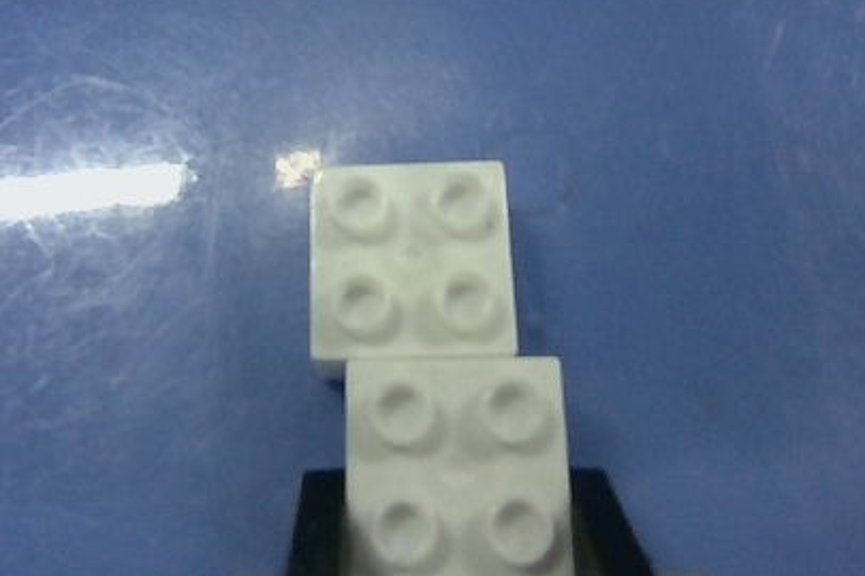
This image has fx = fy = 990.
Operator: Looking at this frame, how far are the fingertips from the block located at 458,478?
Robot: About 2.2 centimetres
